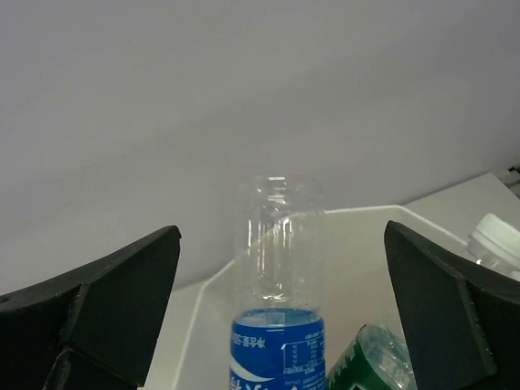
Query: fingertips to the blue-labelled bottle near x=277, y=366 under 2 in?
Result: no
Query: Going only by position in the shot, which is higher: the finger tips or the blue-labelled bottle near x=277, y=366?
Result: the finger tips
